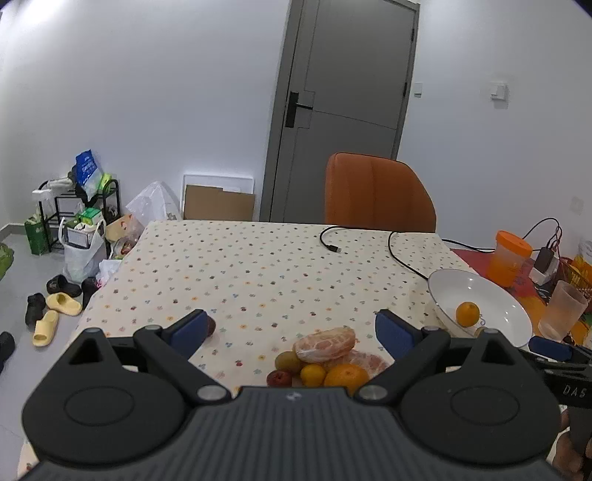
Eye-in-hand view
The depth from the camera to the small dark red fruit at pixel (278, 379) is 24 centimeters.
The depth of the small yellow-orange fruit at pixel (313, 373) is 24 centimeters.
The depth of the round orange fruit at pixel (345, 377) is 22 centimeters.
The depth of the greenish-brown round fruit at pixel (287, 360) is 25 centimeters.
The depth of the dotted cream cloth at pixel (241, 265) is 43 centimeters.
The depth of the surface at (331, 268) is 46 centimeters.
